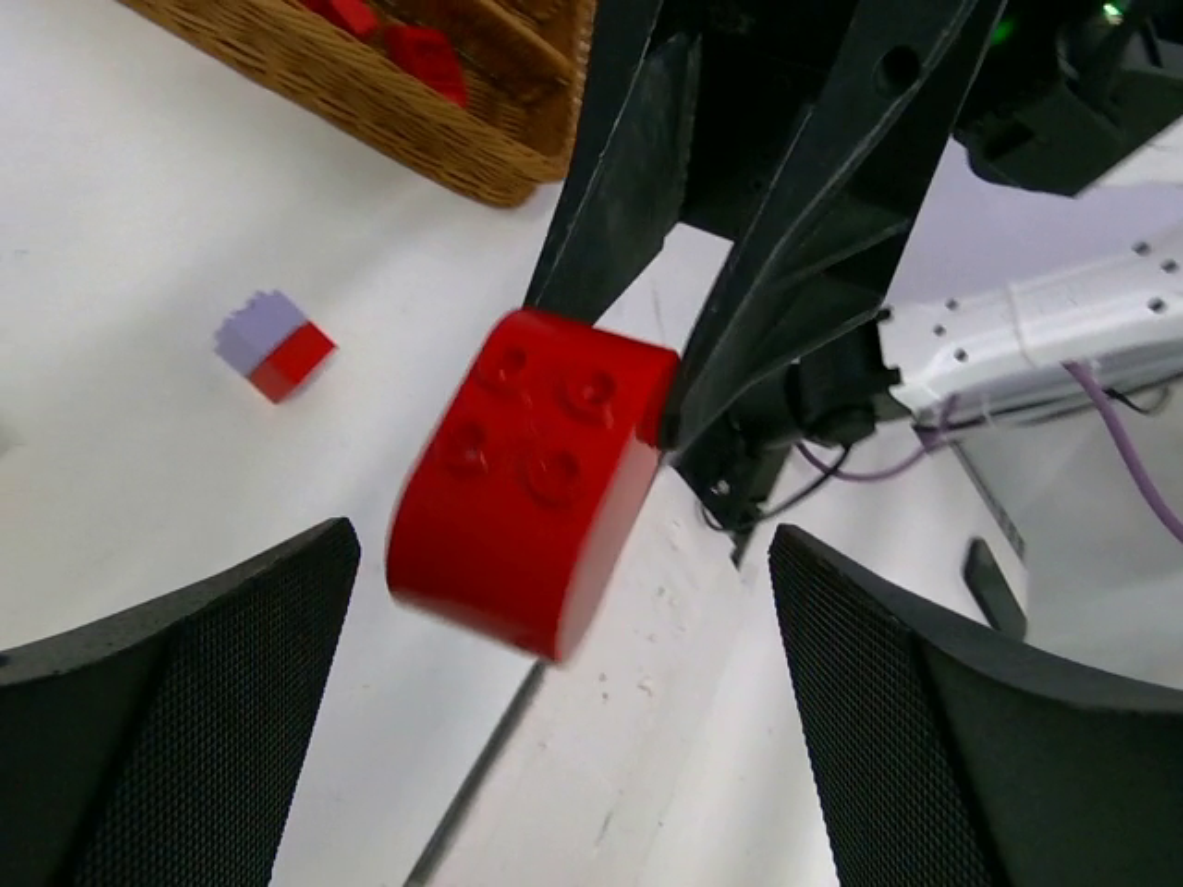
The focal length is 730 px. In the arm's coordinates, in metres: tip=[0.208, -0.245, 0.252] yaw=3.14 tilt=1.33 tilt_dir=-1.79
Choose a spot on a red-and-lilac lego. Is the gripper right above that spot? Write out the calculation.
Red-and-lilac lego: pixel (274, 346)
Going straight down, the gripper lands at: (232, 632)
Gap right in the picture ≈ -0.013 m, after correcting for the viewing angle (in raw pixels, the point is right of the landing spot)
Gap up in the picture ≈ 0.125 m
Picture right, in the arm's axes = (cos(yaw), sin(yaw)) = (cos(3.14), sin(3.14)) = (-1.000, 0.002)
Picture up, in the arm's axes = (-sin(yaw), cos(yaw)) = (-0.002, -1.000)
Move = gap right × picture right + gap up × picture up = -0.013 × (-1.000, 0.002) + 0.125 × (-0.002, -1.000) = (0.013, -0.125) m
New position = tip + move = (0.208, -0.245) + (0.013, -0.125) = (0.221, -0.370) m
Distance to move = √(0.013² + (-0.125)²) = 0.126 m
Lined up (within 0.02 m)? 0.126 ≥ 0.02, so no
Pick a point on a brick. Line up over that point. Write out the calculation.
Brick: pixel (536, 477)
Going straight down, the gripper lands at: (232, 632)
Gap right in the picture ≈ -0.026 m, after correcting for the viewing angle (in raw pixels, the point is right of the landing spot)
Gap up in the picture ≈ -0.001 m
Picture right, in the arm's axes = (cos(yaw), sin(yaw)) = (cos(3.14), sin(3.14)) = (-1.000, 0.002)
Picture up, in the arm's axes = (-sin(yaw), cos(yaw)) = (-0.002, -1.000)
Move = gap right × picture right + gap up × picture up = -0.026 × (-1.000, 0.002) + (-0.001) × (-0.002, -1.000) = (0.026, 0.001) m
New position = tip + move = (0.208, -0.245) + (0.026, 0.001) = (0.234, -0.244) m
Distance to move = √(0.026² + 0.001²) = 0.026 m
Lined up before moving (within 0.02 m)? 0.026 ≥ 0.02, so no
